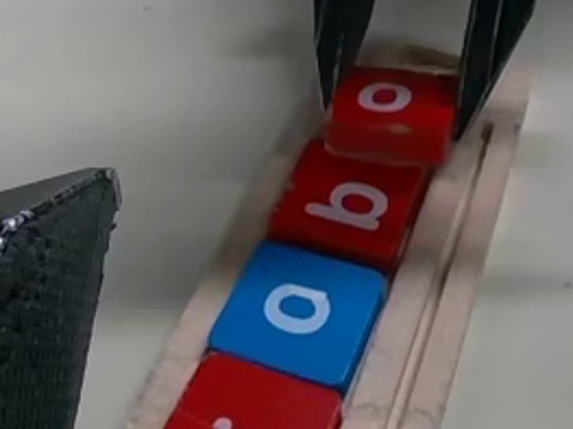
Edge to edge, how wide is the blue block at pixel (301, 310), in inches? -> Roughly 1.3 in.
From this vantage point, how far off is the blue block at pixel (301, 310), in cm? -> Roughly 18.7 cm.
